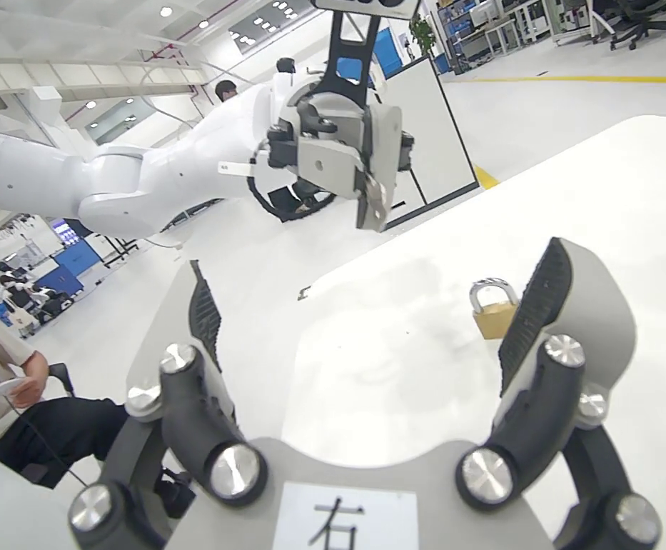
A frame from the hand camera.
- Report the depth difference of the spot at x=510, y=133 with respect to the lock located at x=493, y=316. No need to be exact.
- 249 centimetres.
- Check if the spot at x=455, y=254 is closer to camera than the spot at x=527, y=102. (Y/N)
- Y.
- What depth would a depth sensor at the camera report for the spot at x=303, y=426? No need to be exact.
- 36 centimetres.
